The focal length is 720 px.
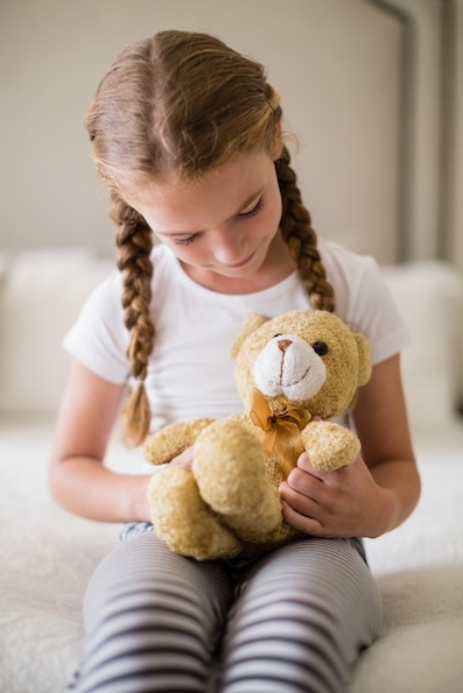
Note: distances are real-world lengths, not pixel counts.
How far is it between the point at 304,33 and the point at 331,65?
11 centimetres

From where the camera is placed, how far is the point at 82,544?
1.03m

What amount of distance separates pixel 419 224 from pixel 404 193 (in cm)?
11

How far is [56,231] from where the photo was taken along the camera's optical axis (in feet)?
6.83

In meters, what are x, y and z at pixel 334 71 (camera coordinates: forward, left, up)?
(2.01, -0.29, 0.77)

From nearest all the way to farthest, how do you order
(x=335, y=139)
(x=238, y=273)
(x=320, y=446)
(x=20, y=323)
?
(x=320, y=446), (x=238, y=273), (x=20, y=323), (x=335, y=139)

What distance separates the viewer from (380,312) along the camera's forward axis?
3.07 feet

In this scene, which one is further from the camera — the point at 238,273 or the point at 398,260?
the point at 398,260

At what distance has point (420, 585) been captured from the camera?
2.89 feet

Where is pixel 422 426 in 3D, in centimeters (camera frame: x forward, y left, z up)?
(165, -44, -18)

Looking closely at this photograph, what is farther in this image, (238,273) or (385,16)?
(385,16)

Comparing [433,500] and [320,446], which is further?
[433,500]

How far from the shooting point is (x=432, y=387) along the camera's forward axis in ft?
5.44

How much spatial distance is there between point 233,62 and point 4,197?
1.45 meters

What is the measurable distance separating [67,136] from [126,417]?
1.32 meters

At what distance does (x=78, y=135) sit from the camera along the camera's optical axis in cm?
203

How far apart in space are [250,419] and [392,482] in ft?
0.78

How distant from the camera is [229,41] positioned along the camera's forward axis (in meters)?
1.99

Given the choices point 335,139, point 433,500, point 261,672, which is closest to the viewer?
point 261,672

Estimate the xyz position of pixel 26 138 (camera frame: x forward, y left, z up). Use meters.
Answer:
(2.04, 0.58, 0.59)

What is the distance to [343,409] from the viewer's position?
78 centimetres

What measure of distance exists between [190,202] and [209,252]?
0.24 feet

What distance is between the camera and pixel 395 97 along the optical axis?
2039mm
